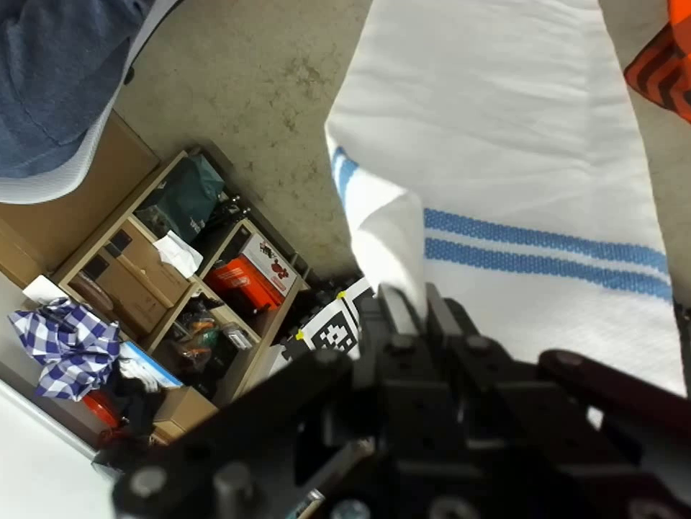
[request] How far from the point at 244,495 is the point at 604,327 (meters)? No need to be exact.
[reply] 0.16
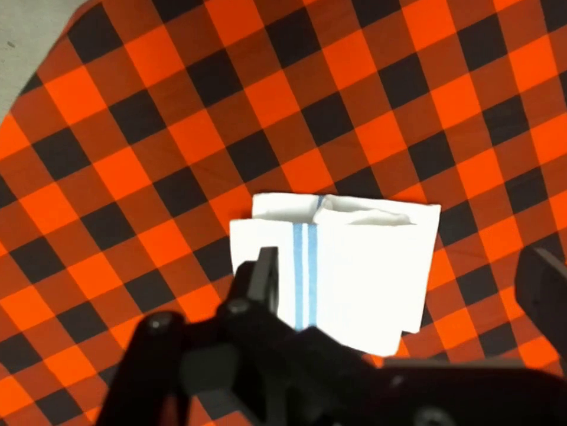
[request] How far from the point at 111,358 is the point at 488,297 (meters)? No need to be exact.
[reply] 0.42
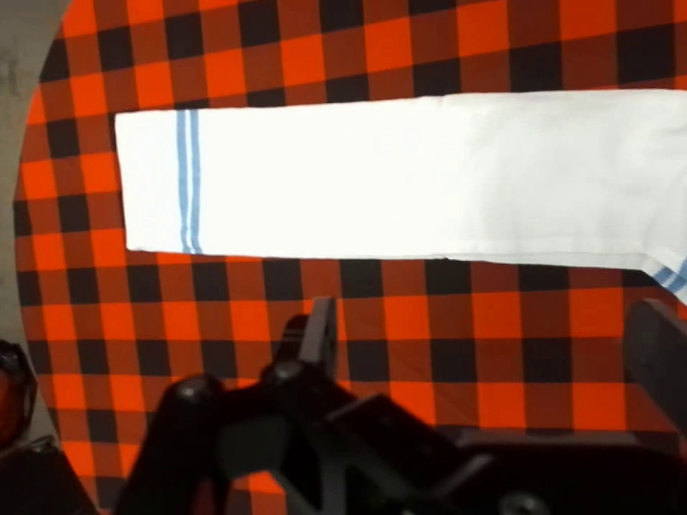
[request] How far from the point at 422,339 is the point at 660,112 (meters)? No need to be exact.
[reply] 0.27
